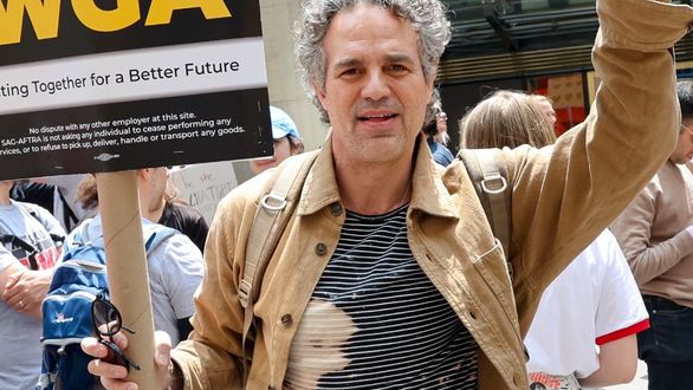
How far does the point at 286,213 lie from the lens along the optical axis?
114 inches

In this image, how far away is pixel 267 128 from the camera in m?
2.75

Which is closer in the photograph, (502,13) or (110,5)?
(110,5)

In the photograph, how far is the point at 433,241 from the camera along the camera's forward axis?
2739 mm

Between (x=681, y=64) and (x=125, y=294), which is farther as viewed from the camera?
(x=681, y=64)

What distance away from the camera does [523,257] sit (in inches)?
113

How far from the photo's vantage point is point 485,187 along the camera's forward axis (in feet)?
9.38

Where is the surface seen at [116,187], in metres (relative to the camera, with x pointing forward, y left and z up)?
(2.80, 0.48, 0.02)

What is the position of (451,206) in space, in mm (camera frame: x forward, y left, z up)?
(2769, -211, -23)

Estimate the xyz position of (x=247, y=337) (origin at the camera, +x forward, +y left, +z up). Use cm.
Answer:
(292, 21, -31)

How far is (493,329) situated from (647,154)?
450 mm

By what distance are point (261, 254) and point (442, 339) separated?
429 mm

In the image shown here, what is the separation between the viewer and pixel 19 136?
9.49 ft

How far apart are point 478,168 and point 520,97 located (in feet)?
5.80

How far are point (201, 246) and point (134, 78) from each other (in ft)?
9.33

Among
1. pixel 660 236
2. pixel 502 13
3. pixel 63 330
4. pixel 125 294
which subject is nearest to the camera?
pixel 125 294

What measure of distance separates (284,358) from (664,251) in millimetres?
3409

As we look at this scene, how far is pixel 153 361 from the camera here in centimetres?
274

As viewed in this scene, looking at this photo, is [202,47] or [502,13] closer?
[202,47]

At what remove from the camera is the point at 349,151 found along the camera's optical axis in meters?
2.82

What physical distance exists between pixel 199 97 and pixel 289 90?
18014mm

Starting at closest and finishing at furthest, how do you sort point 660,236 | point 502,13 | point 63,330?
point 63,330 → point 660,236 → point 502,13

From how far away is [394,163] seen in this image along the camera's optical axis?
287 centimetres
